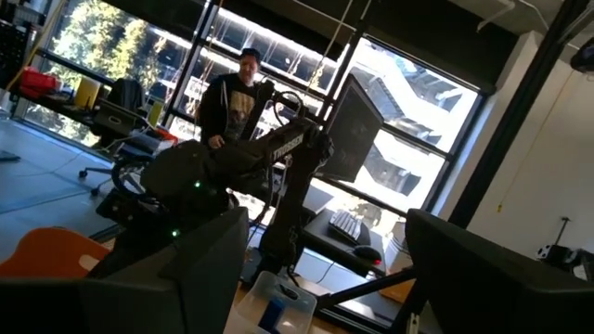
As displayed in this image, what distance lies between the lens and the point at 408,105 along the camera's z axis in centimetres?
361.4

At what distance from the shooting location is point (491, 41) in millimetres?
3377

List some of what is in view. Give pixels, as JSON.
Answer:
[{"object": "person", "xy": [232, 93]}]

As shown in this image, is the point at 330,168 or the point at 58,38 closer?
the point at 330,168

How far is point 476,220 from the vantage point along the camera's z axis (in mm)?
3343

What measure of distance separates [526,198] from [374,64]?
7.427 feet

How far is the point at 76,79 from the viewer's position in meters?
3.464

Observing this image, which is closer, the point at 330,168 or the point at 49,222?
the point at 330,168

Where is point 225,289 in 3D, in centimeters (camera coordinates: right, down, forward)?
(-2.1, 3.4, 8.4)

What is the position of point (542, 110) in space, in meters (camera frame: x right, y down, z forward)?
(2.572, -0.626, 3.143)

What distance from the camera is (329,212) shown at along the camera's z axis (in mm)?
1605

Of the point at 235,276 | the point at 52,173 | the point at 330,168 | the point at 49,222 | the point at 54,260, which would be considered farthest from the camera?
the point at 52,173

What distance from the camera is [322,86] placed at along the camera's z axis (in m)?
3.525

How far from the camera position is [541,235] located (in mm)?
3309

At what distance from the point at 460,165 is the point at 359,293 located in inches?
127.17

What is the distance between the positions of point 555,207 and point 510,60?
1699 millimetres

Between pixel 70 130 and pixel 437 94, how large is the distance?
4.418 m

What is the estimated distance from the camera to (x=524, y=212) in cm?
329.1
